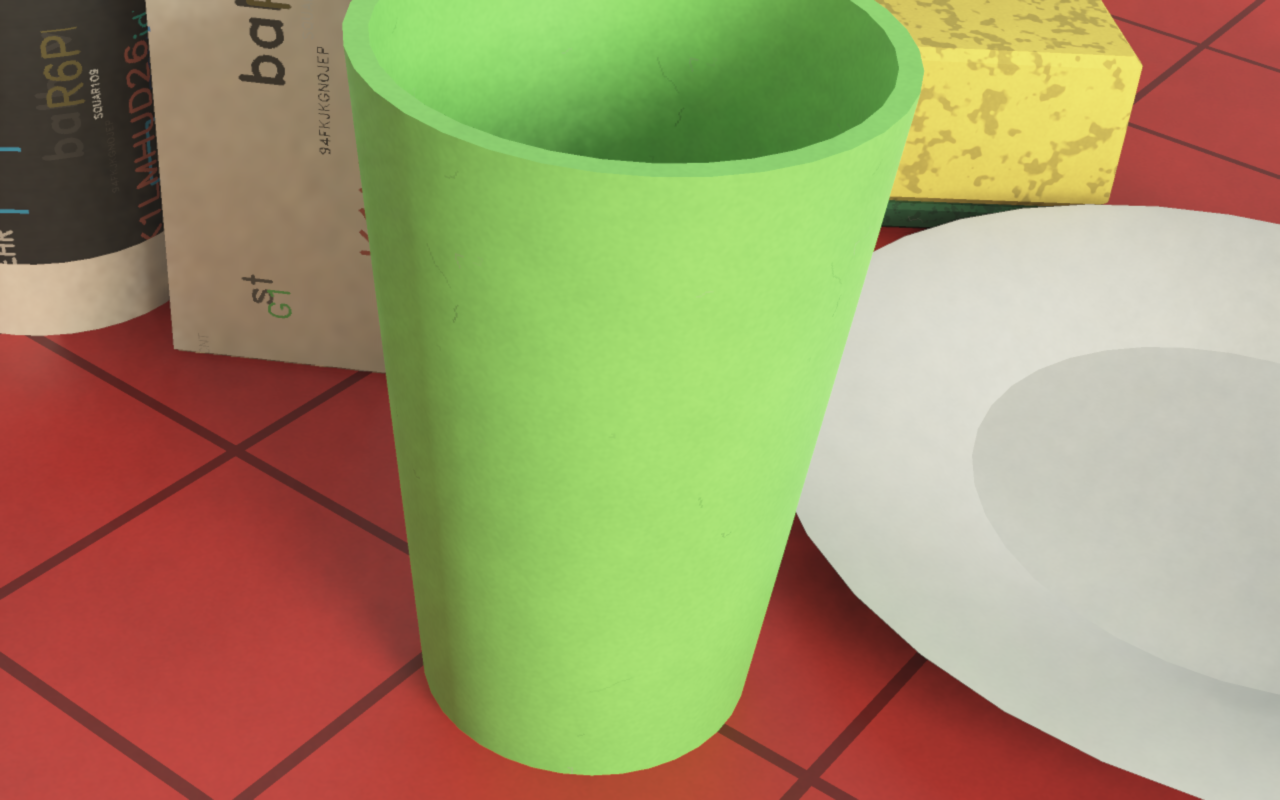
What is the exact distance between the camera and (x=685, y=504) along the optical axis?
228 mm

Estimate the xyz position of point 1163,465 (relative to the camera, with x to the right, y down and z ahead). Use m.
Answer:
(0.091, 0.011, 0.324)

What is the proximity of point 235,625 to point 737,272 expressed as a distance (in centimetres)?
11.4

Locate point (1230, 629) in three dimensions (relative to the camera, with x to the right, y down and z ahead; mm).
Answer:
(92, 36, 290)

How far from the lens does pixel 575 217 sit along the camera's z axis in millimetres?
198

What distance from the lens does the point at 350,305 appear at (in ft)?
1.07

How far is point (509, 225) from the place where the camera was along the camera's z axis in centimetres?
20.2

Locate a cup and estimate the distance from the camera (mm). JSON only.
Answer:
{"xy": [613, 334], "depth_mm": 208}

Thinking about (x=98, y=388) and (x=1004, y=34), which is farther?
(x=1004, y=34)

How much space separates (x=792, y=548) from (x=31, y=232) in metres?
0.14

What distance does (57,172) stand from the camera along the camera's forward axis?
0.32 metres

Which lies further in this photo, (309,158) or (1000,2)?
(1000,2)

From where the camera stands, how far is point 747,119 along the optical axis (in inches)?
10.03

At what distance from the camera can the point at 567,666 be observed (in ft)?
0.81

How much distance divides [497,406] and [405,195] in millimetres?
27

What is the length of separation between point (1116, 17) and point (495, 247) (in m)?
0.34

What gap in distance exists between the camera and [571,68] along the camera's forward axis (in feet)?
0.84
